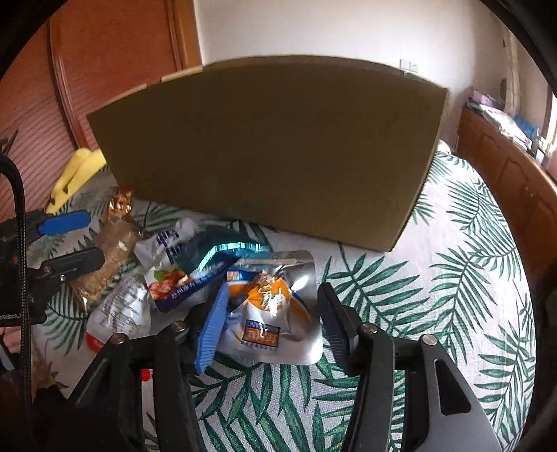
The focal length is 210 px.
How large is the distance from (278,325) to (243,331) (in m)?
0.019

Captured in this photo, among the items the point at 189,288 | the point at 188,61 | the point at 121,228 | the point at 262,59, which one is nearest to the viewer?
the point at 189,288

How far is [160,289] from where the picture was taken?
0.121 meters

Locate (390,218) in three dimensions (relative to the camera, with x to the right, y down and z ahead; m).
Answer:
(0.075, -0.008, 0.122)

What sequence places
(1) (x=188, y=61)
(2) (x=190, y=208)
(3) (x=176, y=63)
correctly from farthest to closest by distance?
(1) (x=188, y=61)
(3) (x=176, y=63)
(2) (x=190, y=208)

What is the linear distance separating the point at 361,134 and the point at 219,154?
8.8 cm

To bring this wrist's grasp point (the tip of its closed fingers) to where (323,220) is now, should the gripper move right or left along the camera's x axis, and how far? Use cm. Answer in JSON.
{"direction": "right", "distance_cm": 3.4}

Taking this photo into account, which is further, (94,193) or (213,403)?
(94,193)

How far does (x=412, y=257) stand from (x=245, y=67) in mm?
170

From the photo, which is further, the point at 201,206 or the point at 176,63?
the point at 176,63

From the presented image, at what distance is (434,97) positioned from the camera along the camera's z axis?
0.199 feet

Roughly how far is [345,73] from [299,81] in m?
0.022

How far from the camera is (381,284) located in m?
0.131

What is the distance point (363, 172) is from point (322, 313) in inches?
3.11

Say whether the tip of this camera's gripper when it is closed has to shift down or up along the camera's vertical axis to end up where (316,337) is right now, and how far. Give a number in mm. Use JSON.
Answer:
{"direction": "down", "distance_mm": 19}

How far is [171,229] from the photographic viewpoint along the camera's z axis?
6.11 inches

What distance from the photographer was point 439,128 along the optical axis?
0.070 m

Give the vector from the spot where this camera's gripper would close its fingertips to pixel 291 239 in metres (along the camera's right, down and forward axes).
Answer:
(0.013, -0.030, 0.035)

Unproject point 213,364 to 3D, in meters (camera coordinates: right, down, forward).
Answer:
(-0.034, 0.078, 0.104)

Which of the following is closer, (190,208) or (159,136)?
(159,136)

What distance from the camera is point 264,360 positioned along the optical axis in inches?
3.70

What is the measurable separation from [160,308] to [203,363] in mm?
60

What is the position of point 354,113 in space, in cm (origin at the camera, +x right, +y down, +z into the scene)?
(3.8, -5.5, 8.4)

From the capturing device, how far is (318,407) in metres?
0.084

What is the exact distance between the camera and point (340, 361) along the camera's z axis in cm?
7.2

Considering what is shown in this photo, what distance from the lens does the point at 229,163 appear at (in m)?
0.135

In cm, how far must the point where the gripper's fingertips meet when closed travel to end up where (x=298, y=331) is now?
3.4
